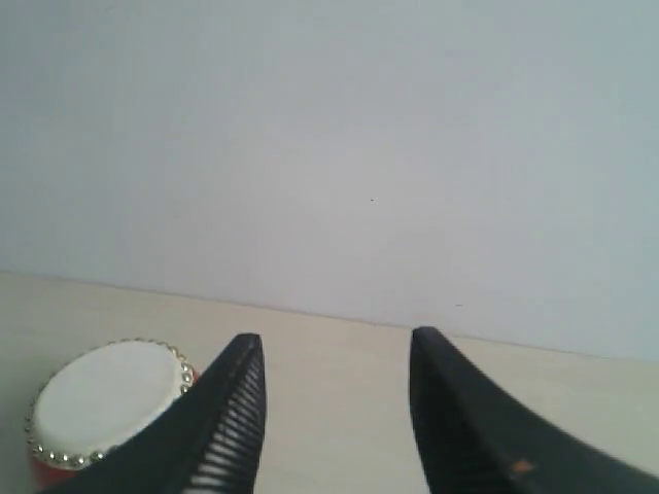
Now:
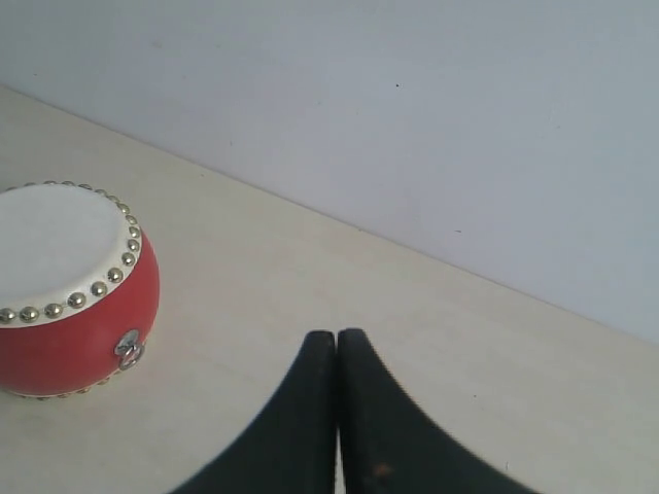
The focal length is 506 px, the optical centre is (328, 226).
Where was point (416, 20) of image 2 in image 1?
[372, 149]
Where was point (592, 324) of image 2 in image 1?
[602, 362]
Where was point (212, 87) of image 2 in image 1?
[224, 235]
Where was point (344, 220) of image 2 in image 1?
[359, 320]
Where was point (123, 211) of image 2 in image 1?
[173, 352]
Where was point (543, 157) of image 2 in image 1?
[504, 228]
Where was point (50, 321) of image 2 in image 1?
hidden
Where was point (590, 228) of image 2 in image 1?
[565, 277]
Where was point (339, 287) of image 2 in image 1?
[367, 380]
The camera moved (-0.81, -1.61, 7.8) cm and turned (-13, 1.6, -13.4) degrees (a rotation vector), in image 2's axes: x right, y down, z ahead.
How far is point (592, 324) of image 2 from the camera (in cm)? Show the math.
Match in image 1: (602, 362)
Lens distortion: small
Corrected for the turn = (602, 362) rotated by (13, -1.6, 13.4) degrees = (549, 298)
Parallax in x = 549 - 592 = -43 px
Pixels from centre = 549 - 328 = 221 px
Depth = (focal length * move right - pixels from centre * move ahead) / parallax = (506 * (-0.81) - 221 * 7.8) / (-43) = (-409.86 - 1723.8) / (-43) = -2133.66 / (-43) = 49.6 cm
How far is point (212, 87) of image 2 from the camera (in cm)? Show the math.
Match in image 1: (224, 235)
Lens distortion: small
Corrected for the turn = (224, 235) rotated by (13, -1.6, 13.4) degrees = (221, 92)
Parallax in x = 221 - 212 = 9 px, too small to triangulate
Estimated depth ≈ 51.3 cm
